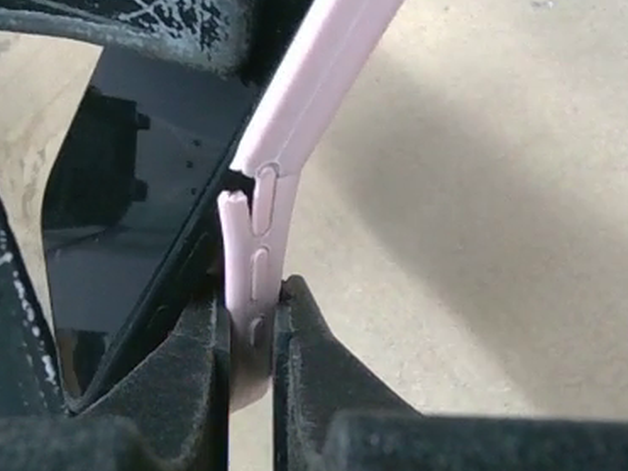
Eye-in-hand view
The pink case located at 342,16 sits nine centimetres from the camera.
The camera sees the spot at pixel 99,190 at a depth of sixteen centimetres.
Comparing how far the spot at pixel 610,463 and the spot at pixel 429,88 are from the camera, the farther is the spot at pixel 429,88.
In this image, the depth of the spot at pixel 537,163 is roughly twenty-two centimetres.
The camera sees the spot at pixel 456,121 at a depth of twenty-four centimetres.
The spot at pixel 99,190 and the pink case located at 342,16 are nine centimetres apart.
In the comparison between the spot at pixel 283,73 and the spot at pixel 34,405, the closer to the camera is the spot at pixel 283,73.
